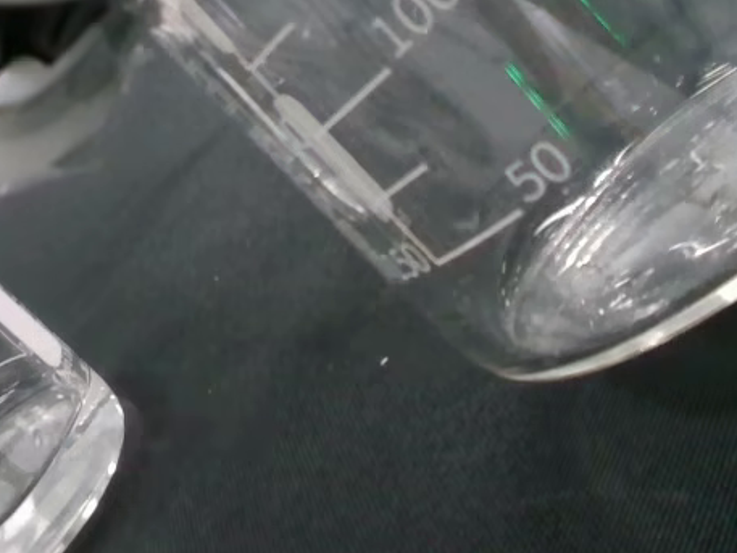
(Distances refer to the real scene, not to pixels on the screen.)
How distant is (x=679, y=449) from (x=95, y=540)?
0.351ft

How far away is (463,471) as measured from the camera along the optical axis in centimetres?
13.4

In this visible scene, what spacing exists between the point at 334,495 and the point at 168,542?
34mm

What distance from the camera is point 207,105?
0.378 m

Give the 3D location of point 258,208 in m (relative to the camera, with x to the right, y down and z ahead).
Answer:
(-0.029, -0.018, 0.257)

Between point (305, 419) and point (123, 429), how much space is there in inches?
1.97

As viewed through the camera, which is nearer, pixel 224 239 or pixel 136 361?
pixel 136 361

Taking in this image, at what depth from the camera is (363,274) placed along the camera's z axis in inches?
7.62

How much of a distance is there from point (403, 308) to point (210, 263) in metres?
0.086

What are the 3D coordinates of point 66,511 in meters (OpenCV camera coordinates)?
(-0.055, 0.043, 0.180)

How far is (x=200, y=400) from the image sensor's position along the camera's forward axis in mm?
194

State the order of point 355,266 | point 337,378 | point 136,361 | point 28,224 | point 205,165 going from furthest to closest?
point 28,224
point 205,165
point 136,361
point 355,266
point 337,378

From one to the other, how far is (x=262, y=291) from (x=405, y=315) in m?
0.053

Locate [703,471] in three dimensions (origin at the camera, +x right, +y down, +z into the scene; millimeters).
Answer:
(37, 21, 111)

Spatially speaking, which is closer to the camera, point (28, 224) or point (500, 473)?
point (500, 473)

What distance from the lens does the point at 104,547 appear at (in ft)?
0.567

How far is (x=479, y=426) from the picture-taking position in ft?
0.456

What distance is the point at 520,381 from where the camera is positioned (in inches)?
5.57

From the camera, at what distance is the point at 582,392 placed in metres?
0.132

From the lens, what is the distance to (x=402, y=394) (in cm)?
15.6

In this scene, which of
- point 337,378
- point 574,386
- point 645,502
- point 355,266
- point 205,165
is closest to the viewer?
point 645,502

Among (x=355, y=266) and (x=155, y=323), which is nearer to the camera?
(x=355, y=266)

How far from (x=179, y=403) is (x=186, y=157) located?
157 millimetres
